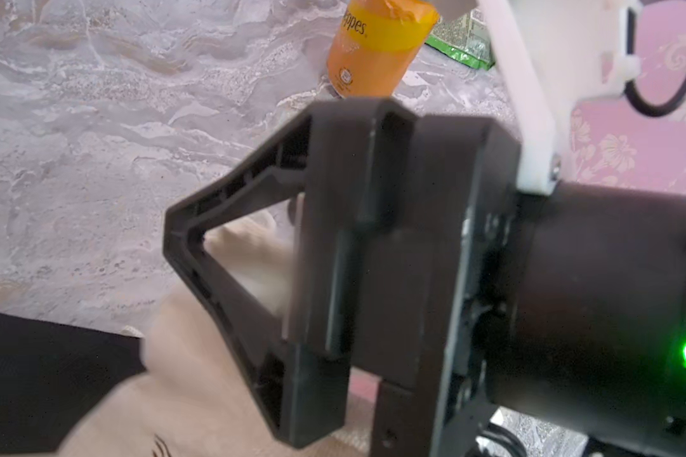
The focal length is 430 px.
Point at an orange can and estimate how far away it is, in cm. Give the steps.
Location: (389, 20)
Edges: (347, 7), (424, 40)
Apparent size = √((424 - 347)² + (40 - 7)²) = 84 px
Physical size ≈ 6.4 cm
Depth = focal length × physical size / apparent size = 430 × 6.4 / 84 = 32.8 cm
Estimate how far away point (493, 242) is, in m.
0.09
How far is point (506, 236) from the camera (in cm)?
9.3
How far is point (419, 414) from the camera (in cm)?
7.9
